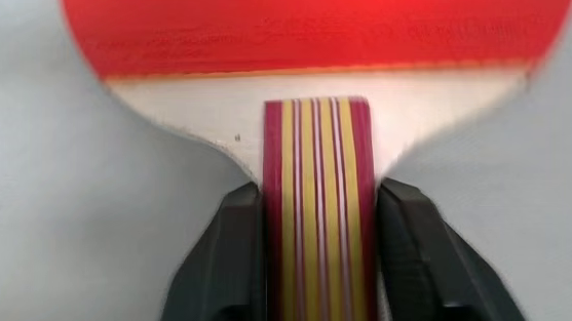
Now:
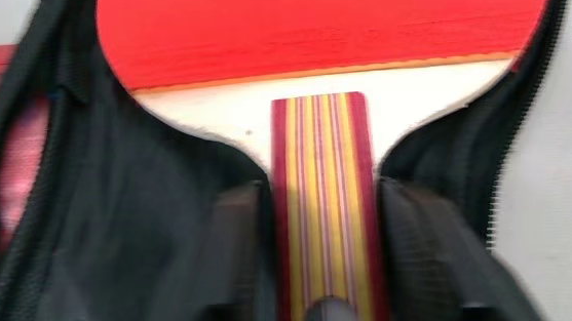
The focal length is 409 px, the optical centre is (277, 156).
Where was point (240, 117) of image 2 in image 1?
moved
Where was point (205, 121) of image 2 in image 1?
moved
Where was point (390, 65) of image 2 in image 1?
moved
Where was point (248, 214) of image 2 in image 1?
on the gripper
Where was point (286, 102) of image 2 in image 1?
moved
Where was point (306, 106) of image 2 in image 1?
moved
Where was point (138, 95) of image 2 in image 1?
moved
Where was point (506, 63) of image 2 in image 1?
moved
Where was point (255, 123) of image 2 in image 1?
moved
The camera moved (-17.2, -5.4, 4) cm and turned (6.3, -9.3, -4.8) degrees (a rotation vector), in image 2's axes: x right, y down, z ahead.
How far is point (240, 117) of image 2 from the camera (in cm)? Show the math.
Same point in image 1: it moved, so can't triangulate
Depth by eye ≈ 11.0 cm
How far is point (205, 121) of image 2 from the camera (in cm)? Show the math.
Same point in image 1: it moved, so can't triangulate
Depth by eye ≈ 11.2 cm
